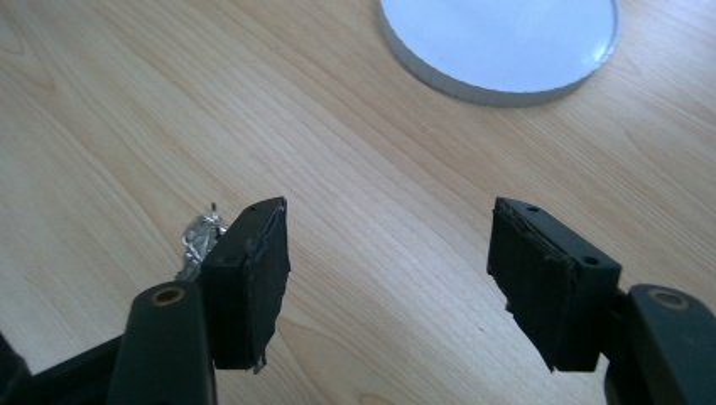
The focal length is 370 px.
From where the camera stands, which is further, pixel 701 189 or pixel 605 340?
pixel 701 189

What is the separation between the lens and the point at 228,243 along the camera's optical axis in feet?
0.25

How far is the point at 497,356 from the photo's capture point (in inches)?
7.42

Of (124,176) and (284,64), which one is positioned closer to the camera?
(124,176)

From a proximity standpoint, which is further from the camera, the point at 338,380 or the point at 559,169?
the point at 559,169

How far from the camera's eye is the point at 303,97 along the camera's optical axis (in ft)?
0.79

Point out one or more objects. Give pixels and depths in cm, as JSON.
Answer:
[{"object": "keys", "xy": [201, 237], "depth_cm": 20.6}, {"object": "grey disc", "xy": [509, 51], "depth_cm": 24.2}]

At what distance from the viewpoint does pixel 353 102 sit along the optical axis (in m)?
0.24

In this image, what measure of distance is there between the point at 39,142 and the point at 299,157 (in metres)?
0.16

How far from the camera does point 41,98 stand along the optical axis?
23.6cm

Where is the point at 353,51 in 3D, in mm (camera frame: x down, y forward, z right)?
(-105, 254, -2)

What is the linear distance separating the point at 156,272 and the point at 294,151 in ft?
0.34

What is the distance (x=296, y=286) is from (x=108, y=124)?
16.0 centimetres

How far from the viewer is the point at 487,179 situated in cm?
22.3

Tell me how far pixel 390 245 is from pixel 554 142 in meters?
0.13

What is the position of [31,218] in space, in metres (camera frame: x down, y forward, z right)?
(0.009, 0.208, -0.186)

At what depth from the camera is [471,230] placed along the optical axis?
21.1 cm

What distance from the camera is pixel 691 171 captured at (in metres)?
0.23
